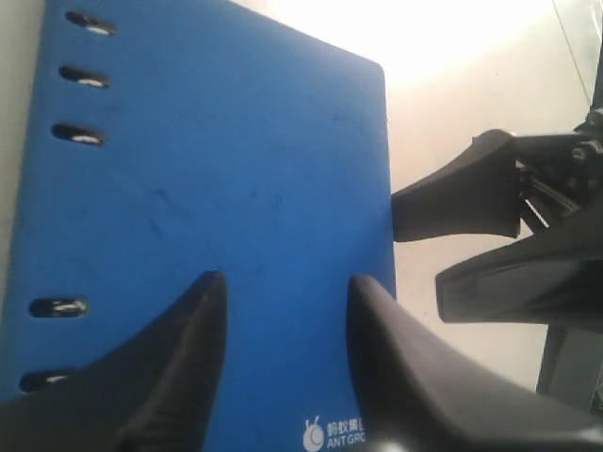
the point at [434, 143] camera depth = 36.7 cm
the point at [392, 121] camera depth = 32.5 cm
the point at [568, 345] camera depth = 49.9 cm
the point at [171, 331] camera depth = 8.4 cm
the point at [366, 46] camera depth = 31.5 cm
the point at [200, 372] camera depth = 8.9 cm
